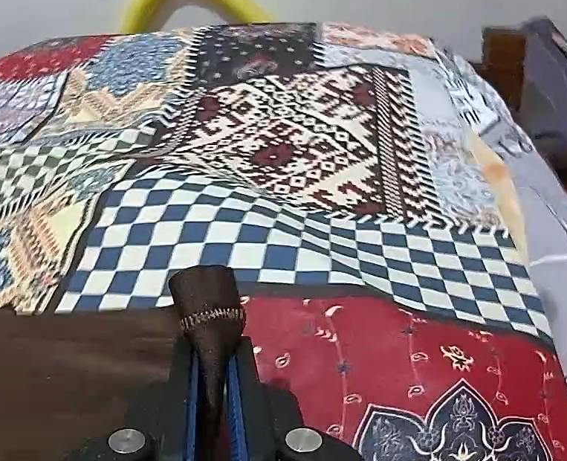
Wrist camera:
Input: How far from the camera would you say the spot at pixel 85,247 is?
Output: 0.233 meters
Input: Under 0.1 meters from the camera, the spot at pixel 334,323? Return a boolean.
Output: false
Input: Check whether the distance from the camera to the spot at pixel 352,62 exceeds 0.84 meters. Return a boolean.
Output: false
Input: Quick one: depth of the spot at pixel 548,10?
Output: 1.112 meters
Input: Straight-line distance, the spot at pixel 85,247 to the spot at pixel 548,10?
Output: 1.450 meters
